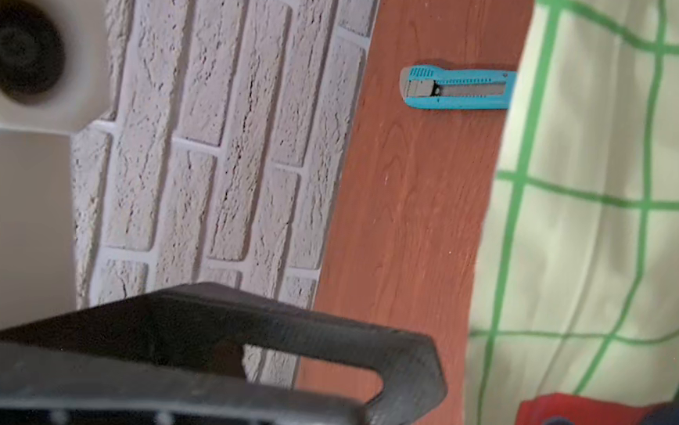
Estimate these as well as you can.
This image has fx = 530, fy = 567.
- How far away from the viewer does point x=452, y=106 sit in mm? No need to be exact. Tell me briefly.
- Measured from the camera, point x=452, y=106 is 427 millimeters away.
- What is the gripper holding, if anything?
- Nothing that can be seen
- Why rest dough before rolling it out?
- To relax the gluten
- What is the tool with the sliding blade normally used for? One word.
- Cutting
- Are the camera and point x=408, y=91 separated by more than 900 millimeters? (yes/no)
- No.
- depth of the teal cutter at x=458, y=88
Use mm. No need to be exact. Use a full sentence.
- The z-distance from the camera to the teal cutter at x=458, y=88 is 428 millimeters.
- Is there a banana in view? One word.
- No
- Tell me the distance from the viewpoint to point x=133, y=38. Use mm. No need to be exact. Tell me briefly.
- From the lens, point x=133, y=38 is about 578 millimeters away.
